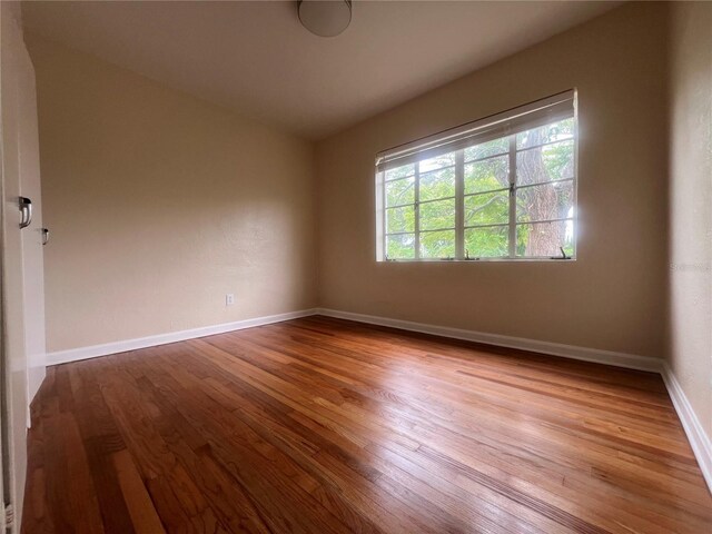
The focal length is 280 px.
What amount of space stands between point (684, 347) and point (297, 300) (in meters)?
3.45

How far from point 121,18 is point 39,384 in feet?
8.14

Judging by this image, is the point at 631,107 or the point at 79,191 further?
the point at 79,191

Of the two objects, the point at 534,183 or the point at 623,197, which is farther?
the point at 534,183

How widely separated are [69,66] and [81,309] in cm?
194

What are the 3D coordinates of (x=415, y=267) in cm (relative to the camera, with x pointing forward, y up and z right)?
(300, -1, 64)

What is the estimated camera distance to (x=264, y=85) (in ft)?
8.75

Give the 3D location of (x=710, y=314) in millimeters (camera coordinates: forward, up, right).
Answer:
(981, -167, 1252)

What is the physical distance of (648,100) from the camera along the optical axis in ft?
5.84

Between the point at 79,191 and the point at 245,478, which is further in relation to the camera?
the point at 79,191

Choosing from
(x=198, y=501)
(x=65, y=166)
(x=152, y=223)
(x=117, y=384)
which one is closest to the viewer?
(x=198, y=501)

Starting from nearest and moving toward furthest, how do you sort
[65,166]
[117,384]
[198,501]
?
[198,501] → [117,384] → [65,166]

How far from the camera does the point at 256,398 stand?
1.55 m

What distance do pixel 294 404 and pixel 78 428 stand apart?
0.99m

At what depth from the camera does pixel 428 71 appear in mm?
2482

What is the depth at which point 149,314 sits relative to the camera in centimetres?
258

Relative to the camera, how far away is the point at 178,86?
2693 mm

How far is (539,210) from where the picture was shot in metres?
2.23

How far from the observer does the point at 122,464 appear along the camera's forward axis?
3.47ft

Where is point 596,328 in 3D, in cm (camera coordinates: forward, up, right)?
(197, -44, 171)

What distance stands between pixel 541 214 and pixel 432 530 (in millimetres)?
2248

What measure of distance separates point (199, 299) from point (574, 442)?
3.11 meters

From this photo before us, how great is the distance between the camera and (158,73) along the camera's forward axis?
252cm
